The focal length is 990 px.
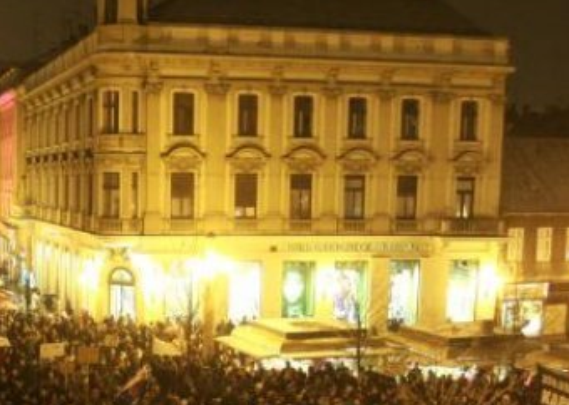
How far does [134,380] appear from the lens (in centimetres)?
2005

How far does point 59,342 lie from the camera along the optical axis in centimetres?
2854

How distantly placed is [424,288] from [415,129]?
6.93m

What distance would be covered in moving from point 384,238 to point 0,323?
18.5 m

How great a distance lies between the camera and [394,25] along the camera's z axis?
4540 cm

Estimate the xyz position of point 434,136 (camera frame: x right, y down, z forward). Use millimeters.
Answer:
(6353, -2780, 44830)

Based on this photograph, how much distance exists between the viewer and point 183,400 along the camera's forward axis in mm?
21421

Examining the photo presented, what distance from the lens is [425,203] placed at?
44.8 metres

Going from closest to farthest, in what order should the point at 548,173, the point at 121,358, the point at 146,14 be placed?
the point at 121,358 → the point at 146,14 → the point at 548,173

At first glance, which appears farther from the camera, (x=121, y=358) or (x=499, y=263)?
(x=499, y=263)

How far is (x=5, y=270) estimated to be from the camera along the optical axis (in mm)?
65577

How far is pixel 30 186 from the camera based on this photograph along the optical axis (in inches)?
2272

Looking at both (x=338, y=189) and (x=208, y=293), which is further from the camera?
(x=338, y=189)

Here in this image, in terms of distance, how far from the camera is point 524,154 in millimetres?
49747

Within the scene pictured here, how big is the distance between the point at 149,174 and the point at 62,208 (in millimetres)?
9398

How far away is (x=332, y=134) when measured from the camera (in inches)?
1701

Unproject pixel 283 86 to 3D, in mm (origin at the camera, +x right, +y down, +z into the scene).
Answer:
(-108, -4808, 42412)

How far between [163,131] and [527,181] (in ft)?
59.1

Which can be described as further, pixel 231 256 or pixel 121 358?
pixel 231 256

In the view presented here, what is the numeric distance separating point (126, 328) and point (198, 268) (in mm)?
8826

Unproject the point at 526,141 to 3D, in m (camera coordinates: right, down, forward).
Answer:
(11.44, -2.82, 50.48)

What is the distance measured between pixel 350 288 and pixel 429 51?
10.7 metres

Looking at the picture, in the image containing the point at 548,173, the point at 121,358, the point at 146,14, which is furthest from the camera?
the point at 548,173
